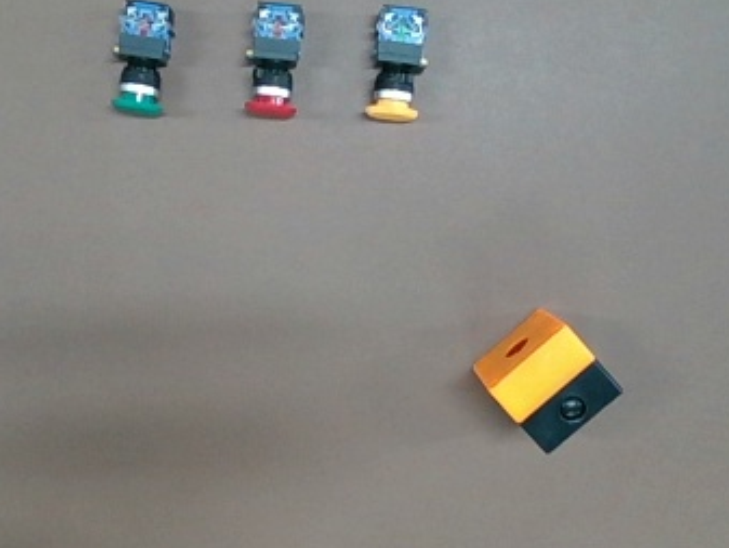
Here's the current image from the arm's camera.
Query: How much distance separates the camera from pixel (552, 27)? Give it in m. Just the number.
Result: 0.635
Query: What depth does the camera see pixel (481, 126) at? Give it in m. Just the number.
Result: 0.642
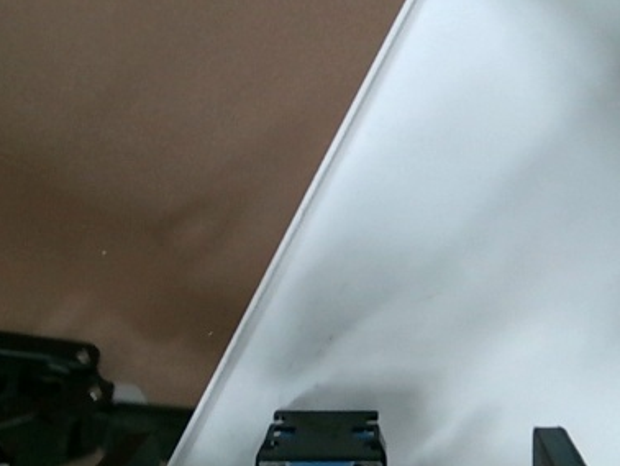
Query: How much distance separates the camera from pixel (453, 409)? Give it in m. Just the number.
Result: 0.237
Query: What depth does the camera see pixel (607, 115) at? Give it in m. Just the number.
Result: 0.216
